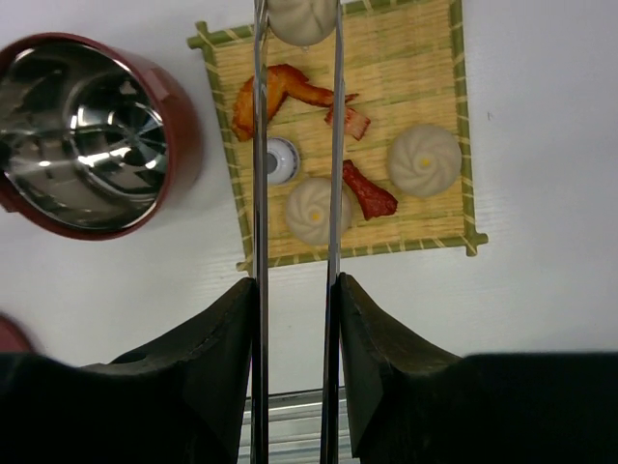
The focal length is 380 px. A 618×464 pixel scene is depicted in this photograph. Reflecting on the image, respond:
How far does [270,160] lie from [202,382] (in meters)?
0.26

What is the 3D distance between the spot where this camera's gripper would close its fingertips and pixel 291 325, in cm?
25.7

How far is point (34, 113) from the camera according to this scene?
11.70 inches

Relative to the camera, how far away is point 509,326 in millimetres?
365

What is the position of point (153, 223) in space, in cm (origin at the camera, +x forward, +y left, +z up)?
(38.5, 16.0, 1.1)

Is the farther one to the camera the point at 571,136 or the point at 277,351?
the point at 277,351

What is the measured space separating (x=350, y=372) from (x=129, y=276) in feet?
1.19

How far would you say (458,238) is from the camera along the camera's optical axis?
328 mm

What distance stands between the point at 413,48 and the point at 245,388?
0.29 metres

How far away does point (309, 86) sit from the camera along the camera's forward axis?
315 mm

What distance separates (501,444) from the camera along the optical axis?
0.097ft

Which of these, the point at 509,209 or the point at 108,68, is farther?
the point at 509,209

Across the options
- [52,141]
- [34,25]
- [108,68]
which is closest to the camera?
[108,68]

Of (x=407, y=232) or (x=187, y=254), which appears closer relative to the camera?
(x=407, y=232)

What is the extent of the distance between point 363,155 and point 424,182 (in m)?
0.06

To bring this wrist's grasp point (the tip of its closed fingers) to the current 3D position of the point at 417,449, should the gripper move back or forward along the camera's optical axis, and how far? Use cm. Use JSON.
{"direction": "back", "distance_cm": 9.7}

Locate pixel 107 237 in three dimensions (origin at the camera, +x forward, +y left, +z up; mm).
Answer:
(290, 155, -2)

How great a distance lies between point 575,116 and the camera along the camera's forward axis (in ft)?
1.01

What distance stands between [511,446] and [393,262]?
0.34m

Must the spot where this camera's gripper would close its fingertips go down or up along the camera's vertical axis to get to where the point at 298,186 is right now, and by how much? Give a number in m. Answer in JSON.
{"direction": "up", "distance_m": 0.061}

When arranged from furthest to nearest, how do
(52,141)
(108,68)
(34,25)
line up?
(34,25) → (52,141) → (108,68)

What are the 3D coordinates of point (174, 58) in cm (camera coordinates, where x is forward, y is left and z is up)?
(33.7, 12.2, 15.7)

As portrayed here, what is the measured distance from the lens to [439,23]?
297 millimetres

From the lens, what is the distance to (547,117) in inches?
12.28

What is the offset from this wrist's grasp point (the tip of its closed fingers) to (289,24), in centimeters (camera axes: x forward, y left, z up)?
(0.1, 0.3, 10.2)

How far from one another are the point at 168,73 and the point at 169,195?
0.11 m

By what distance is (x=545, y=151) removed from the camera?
319 mm
